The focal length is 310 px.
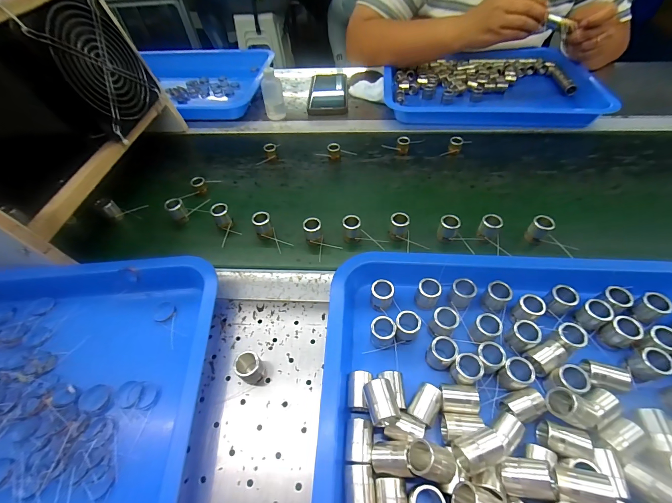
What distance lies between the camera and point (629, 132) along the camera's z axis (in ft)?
1.733

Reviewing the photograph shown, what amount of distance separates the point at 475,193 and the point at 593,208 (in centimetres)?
15.5

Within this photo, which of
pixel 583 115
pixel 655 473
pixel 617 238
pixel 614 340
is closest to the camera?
pixel 655 473

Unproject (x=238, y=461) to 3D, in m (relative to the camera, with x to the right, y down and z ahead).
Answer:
(-0.081, 0.176, 0.258)

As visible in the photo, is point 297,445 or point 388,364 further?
point 388,364

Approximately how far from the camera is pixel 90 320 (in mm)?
324

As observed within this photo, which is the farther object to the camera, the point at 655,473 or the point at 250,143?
the point at 250,143

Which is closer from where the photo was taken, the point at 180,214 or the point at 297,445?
the point at 297,445

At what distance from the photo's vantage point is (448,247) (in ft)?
1.279

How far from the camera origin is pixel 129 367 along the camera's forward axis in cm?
29.9

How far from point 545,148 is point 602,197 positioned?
124 millimetres

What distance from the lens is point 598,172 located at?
0.463 metres

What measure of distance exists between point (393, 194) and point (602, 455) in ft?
1.136

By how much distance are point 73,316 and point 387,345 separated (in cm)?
33.2

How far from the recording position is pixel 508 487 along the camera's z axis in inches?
8.55

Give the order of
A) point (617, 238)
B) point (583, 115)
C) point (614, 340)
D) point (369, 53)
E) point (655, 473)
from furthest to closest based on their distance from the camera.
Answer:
point (369, 53) > point (583, 115) > point (617, 238) > point (614, 340) > point (655, 473)

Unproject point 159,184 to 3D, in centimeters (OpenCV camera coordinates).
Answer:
(-27.4, -10.5, 48.0)

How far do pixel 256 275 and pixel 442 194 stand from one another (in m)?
0.287

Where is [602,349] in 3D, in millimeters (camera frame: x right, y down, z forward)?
(254, 94, 295)

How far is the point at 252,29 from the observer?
5.448 ft

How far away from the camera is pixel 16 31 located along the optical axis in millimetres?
326

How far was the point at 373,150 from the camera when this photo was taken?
0.517 meters

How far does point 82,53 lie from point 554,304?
0.621m
